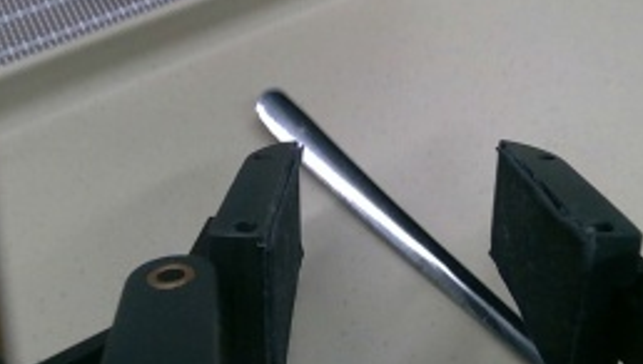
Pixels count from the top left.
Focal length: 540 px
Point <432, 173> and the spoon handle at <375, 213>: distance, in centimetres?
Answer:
Around 1.9 centimetres.
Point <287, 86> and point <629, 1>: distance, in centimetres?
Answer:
Around 11.1 centimetres.
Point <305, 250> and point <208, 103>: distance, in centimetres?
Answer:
Around 4.7 centimetres.
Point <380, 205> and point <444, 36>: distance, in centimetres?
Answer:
Around 5.8 centimetres.
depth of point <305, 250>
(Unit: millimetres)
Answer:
Around 122 millimetres.
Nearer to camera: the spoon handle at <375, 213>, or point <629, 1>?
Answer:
The spoon handle at <375, 213>.
